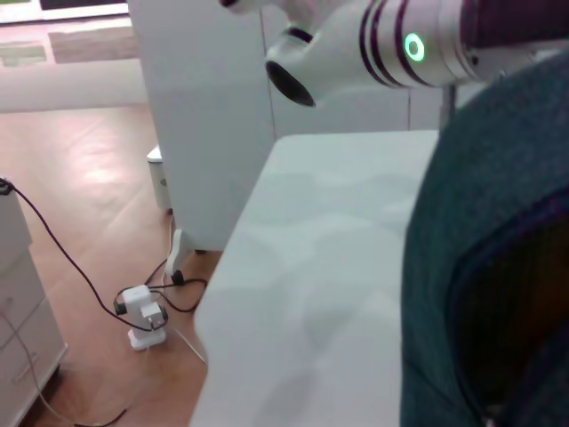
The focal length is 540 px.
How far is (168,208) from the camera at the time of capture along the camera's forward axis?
7.257ft

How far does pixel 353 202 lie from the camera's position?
51.1cm

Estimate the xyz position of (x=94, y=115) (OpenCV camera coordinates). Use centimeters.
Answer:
(-131.3, -67.6, 363.2)

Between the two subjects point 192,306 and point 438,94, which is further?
point 192,306

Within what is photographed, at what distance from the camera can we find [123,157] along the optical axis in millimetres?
2904

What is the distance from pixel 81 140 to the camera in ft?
10.391

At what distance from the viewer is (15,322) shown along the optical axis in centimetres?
126.5

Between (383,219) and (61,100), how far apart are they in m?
3.857

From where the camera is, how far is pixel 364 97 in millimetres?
1448

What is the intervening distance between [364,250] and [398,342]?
0.110 m

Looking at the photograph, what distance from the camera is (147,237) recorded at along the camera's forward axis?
6.824ft

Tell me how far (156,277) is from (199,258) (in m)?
0.157

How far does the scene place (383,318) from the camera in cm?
35.6

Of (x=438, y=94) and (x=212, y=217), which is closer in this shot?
(x=438, y=94)

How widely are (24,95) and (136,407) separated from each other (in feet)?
10.805

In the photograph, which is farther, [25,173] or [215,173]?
[25,173]

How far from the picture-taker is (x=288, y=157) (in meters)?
0.620

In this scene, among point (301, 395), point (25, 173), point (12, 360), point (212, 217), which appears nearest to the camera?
point (301, 395)

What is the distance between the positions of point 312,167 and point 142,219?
1.753m

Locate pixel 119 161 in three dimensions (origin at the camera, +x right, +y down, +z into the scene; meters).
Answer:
(-0.903, -0.288, 2.852)

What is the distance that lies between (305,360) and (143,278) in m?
1.588

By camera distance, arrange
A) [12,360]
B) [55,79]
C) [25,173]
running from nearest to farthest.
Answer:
1. [12,360]
2. [25,173]
3. [55,79]

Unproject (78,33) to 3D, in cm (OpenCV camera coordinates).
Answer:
(-194.3, -167.6, 498.3)
